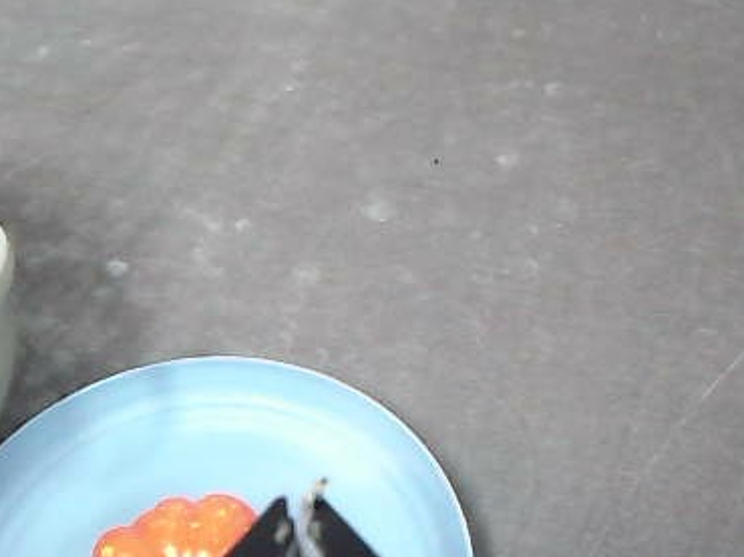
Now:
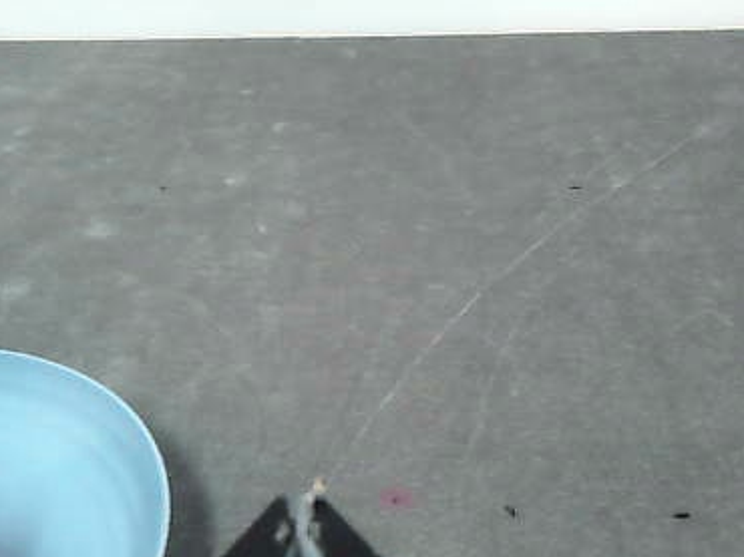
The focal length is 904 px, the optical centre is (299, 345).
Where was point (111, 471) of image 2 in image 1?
[412, 507]
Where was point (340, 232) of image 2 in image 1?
[613, 245]
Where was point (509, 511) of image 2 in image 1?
out of view
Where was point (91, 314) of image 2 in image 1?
[378, 315]
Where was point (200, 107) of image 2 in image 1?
[470, 51]
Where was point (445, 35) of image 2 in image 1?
out of view
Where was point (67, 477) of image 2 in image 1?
[372, 501]
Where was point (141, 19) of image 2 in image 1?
out of view
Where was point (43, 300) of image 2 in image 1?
[334, 291]
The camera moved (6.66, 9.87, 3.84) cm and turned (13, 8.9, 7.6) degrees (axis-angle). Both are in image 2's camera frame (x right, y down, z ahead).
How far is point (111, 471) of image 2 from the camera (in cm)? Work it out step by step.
Match in image 1: (412, 507)
Lens distortion: small
Without the rotation = (412, 507) rotated by (-13, -8.9, -7.6) degrees = (309, 720)
Parallax in y = 720 - 471 = 249 px
Pixels from centre = 720 - 345 = 375 px
Depth = (focal length * move down - pixels from centre * move ahead) / parallax = (904 * 9.87 - 375 * 3.84) / 249 = (8922.48 - 1440) / 249 = 7482.48 / 249 = 30.1 cm
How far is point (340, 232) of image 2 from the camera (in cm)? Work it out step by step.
Match in image 1: (613, 245)
Lens distortion: small
Without the rotation = (613, 245) rotated by (-13, -8.9, -7.6) degrees = (460, 421)
Parallax in y = 421 - 232 = 189 px
Pixels from centre = 421 - 345 = 76 px
Depth = (focal length * move down - pixels from centre * move ahead) / parallax = (904 * 9.87 - 76 * 3.84) / 189 = (8922.48 - 291.84) / 189 = 8630.64 / 189 = 45.7 cm
